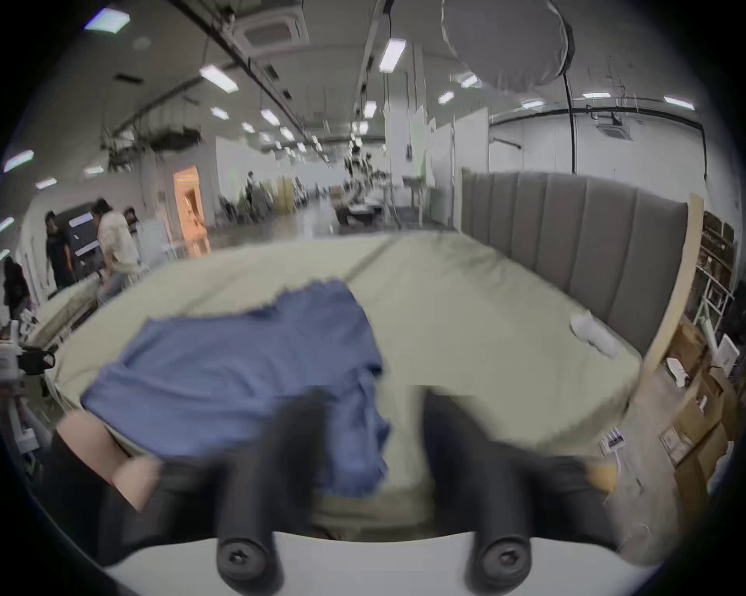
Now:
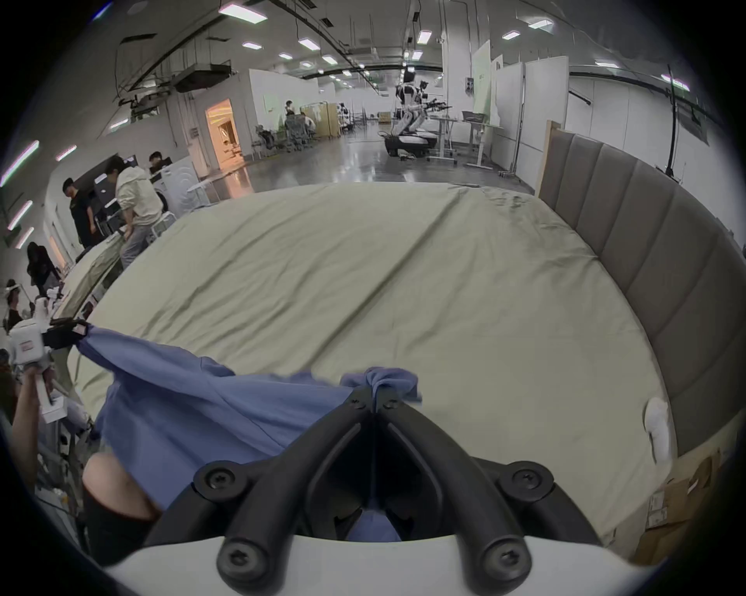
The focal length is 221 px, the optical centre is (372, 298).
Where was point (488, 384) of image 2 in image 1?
[416, 320]
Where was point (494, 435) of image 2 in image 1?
[426, 343]
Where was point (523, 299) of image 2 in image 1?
[439, 282]
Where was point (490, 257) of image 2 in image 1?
[414, 266]
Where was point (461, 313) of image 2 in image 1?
[392, 292]
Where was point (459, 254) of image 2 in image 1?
[391, 267]
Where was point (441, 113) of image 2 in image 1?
[385, 181]
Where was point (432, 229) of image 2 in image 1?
[372, 258]
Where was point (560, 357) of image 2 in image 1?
[472, 304]
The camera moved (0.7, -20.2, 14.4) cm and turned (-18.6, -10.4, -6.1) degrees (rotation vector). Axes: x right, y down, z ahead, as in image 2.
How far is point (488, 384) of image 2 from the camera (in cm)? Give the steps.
In image 1: (416, 320)
Lens distortion: too large to triangulate
Estimated depth ≈ 26.6 cm
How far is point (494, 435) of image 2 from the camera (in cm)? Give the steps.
In image 1: (426, 343)
Lens distortion: too large to triangulate
Estimated depth ≈ 21.8 cm
